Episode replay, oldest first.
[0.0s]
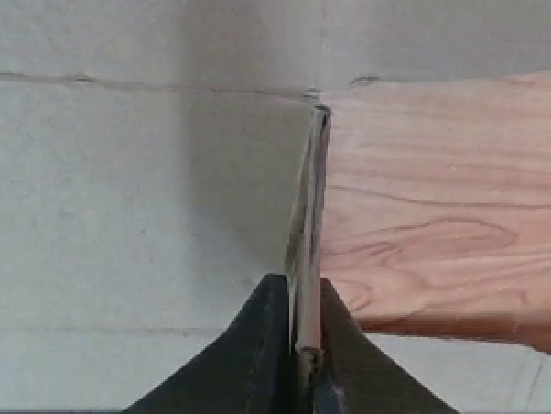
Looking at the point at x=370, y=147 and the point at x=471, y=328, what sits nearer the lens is the point at x=370, y=147.
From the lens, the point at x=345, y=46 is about 5.5 inches away.
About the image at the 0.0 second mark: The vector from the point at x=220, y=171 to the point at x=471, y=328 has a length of 3.2 inches.
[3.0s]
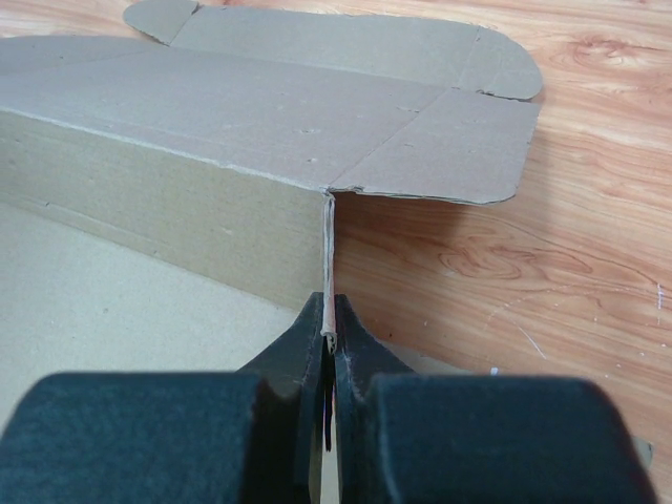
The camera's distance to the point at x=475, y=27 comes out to 11.8 inches.
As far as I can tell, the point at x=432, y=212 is 10.0 inches from the camera.
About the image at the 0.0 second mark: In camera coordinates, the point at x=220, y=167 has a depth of 5.9 inches.
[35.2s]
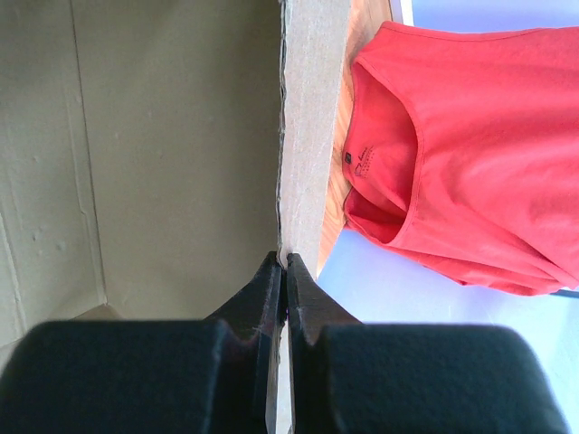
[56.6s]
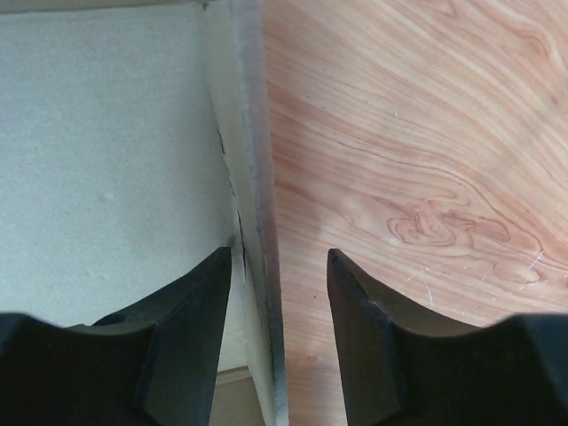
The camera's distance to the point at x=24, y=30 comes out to 3.9 inches.
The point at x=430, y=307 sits 8.3 inches from the camera.
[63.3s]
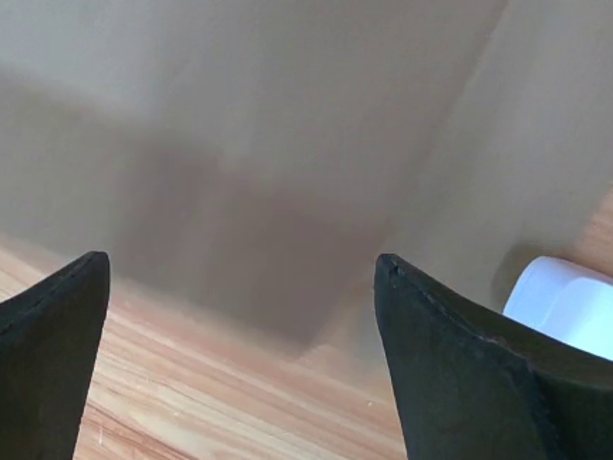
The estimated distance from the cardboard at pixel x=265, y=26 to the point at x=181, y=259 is 4.2 inches.
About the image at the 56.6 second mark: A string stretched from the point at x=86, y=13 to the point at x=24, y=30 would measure 0.7 inches.
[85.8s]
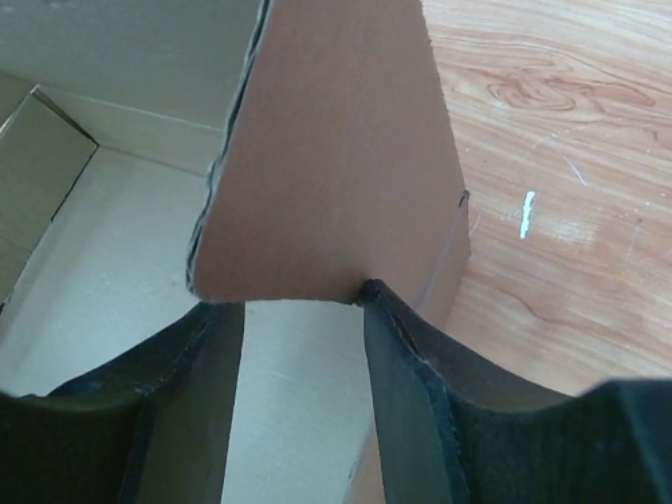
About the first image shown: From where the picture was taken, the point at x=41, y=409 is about 6.9 inches away.
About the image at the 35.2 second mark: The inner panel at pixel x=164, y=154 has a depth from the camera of 7.9 inches.
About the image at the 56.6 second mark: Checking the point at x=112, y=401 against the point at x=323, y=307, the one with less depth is the point at x=112, y=401.
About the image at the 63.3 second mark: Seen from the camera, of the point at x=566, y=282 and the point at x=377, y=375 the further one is the point at x=377, y=375.
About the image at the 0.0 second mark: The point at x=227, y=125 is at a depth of 5.7 inches.
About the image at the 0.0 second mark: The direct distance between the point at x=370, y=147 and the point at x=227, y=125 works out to 1.3 inches.
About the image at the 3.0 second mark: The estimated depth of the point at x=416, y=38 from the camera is 12.0 inches.
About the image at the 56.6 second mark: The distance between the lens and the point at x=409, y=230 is 6.9 inches.
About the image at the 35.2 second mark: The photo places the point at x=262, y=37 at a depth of 6.1 inches.
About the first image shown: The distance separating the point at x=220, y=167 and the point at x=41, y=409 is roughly 3.1 inches.
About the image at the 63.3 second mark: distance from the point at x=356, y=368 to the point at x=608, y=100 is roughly 5.5 inches
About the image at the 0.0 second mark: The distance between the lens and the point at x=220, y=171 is 5.9 inches.
